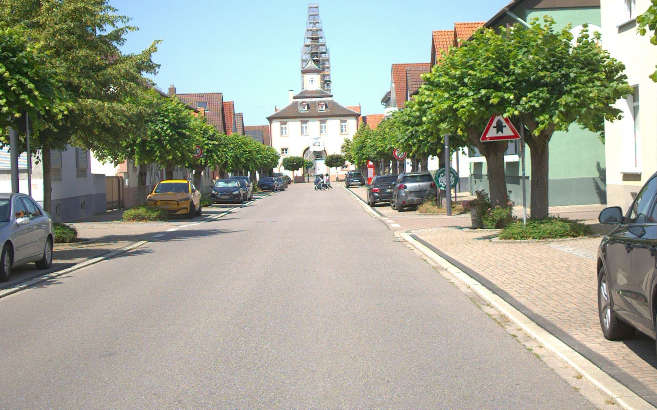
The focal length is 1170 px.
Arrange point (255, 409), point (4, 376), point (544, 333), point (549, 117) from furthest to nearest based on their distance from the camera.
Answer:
point (549, 117) → point (544, 333) → point (4, 376) → point (255, 409)

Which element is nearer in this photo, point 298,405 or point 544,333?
point 298,405

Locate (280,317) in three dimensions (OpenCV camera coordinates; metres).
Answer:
(-0.51, 1.28, 12.90)

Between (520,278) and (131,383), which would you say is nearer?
(131,383)

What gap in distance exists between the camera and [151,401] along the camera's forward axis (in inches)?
318

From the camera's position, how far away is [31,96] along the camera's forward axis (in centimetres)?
2311

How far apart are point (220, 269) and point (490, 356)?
32.8 feet

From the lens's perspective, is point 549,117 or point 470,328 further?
point 549,117

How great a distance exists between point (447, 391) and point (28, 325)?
623cm

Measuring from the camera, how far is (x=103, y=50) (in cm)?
2959

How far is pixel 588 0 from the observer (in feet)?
142

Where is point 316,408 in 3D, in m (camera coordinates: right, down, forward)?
(-0.07, 1.38, 7.82)

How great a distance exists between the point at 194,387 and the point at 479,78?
616 inches

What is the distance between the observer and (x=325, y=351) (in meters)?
10.3

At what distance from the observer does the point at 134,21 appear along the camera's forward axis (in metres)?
30.1

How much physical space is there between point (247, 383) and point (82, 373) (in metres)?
1.58

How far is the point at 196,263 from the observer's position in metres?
21.5

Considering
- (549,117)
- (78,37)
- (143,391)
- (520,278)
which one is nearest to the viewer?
(143,391)

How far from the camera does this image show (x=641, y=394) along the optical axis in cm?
809

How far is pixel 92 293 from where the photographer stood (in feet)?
53.8

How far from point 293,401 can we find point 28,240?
12100 mm

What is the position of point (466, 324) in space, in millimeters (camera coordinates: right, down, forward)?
(1474, 1293, 12355)

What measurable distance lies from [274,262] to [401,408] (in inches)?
510
